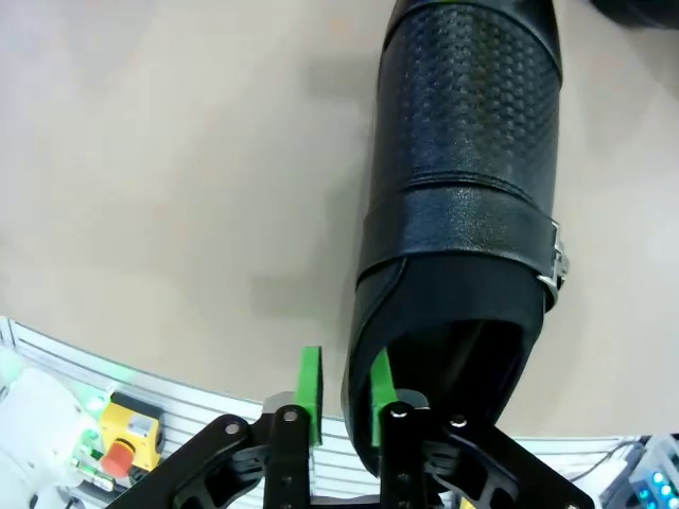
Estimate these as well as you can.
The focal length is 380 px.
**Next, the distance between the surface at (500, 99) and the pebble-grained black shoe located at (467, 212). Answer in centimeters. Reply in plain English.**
Going straight from the surface at (500, 99) to the pebble-grained black shoe located at (467, 212) covers 4.5 cm.

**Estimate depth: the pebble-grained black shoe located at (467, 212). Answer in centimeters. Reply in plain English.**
In this image, the depth of the pebble-grained black shoe located at (467, 212) is roughly 10.8 cm.

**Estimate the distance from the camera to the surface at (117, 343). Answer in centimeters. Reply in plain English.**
The depth at the surface at (117, 343) is 23.4 cm.

